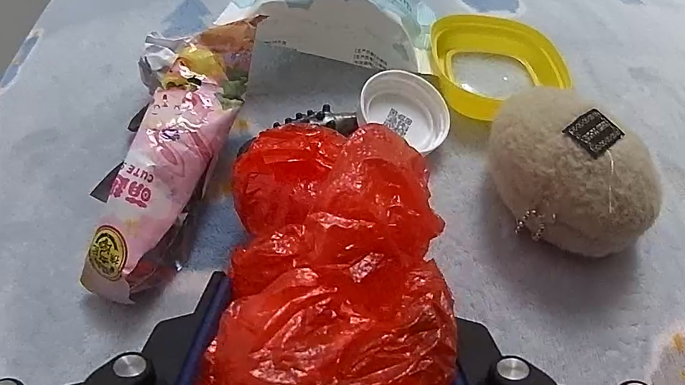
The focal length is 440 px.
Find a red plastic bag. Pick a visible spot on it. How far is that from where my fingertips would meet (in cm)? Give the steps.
Where the fingertips would meet: pixel (321, 287), depth: about 13.1 cm
Red plastic bag: pixel (330, 354), depth: about 7.5 cm
Ahead = object depth - fingertip depth = 7.5 - 13.1 = -5.6 cm
Right of the fingertips: about 0.2 cm
Down from the fingertips: about -0.2 cm
Total distance = sqrt(ahead^2 + right^2 + down^2) = sqrt((-5.6)^2 + 0.2^2 + (-0.2)^2) = 5.6 cm
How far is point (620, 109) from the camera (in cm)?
20.2
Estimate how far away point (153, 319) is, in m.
0.142
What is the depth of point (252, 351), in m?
0.076
